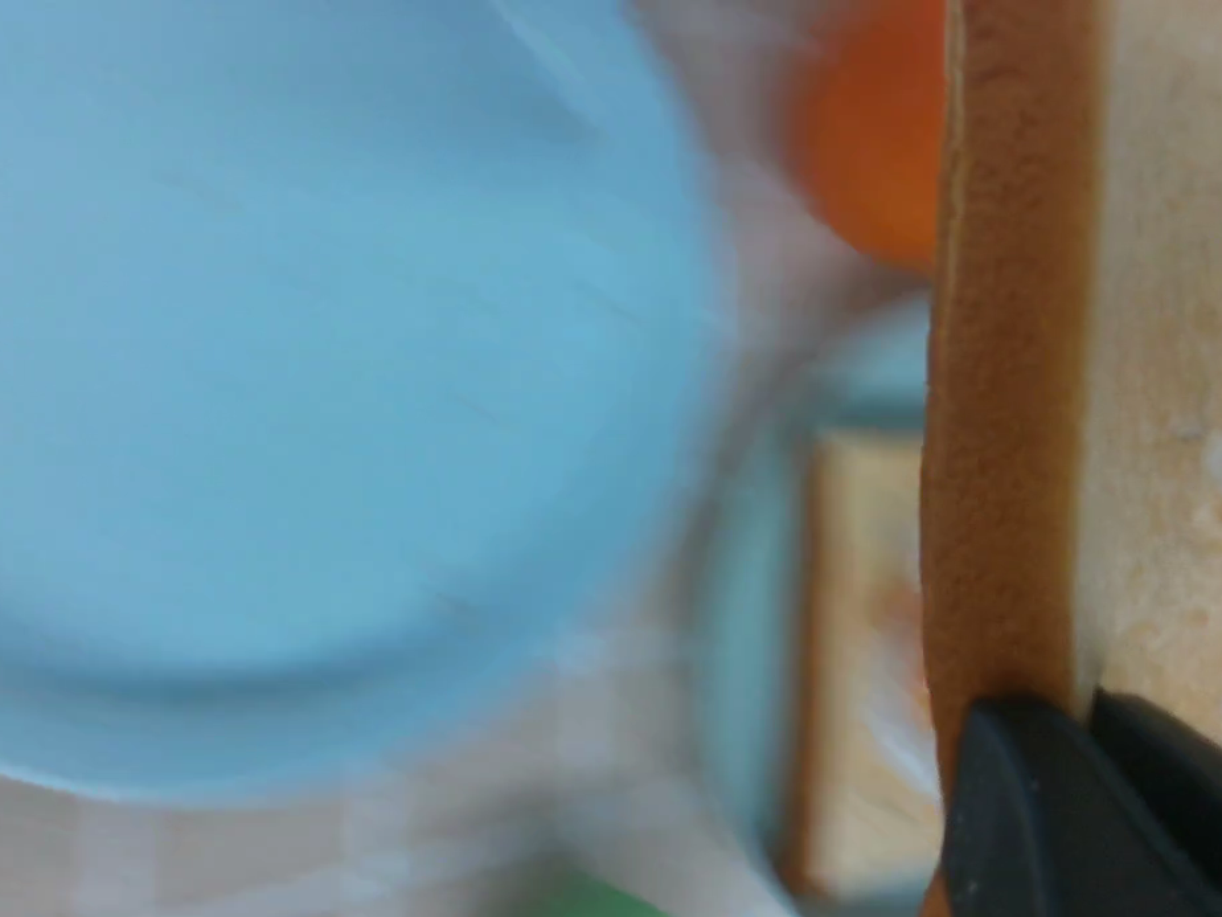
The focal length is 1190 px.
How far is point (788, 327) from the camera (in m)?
0.31
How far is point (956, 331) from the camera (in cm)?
10.4
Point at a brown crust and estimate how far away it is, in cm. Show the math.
Position in the image: (1007, 397)
Edge pixels: (929, 394), (1086, 400)
Size in pixels = √((1086 − 929)² + (400 − 394)²) = 157 px
True size ≈ 1.3 cm
Distance = focal length × true size / size in pixels = 1190 × 1.3 / 157 = 9.9 cm
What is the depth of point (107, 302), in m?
0.22
